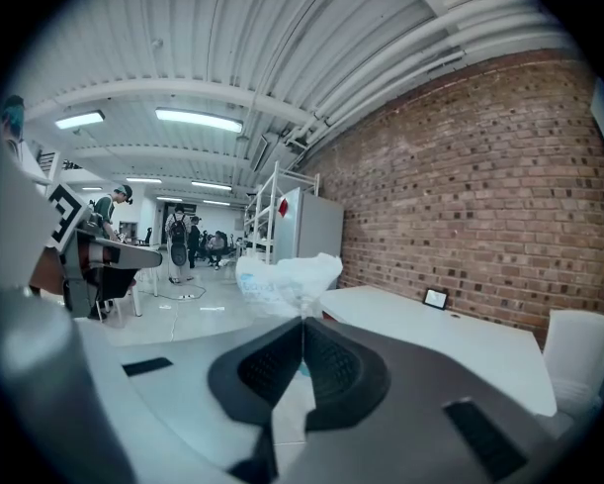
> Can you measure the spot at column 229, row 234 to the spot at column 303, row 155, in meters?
3.32 m
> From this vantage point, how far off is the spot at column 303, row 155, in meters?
2.39 m
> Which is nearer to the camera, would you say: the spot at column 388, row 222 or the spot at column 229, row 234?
the spot at column 388, row 222
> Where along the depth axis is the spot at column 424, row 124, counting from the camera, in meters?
0.79 m
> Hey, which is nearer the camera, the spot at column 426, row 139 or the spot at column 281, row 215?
the spot at column 426, row 139
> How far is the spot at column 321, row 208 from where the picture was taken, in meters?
1.34 m
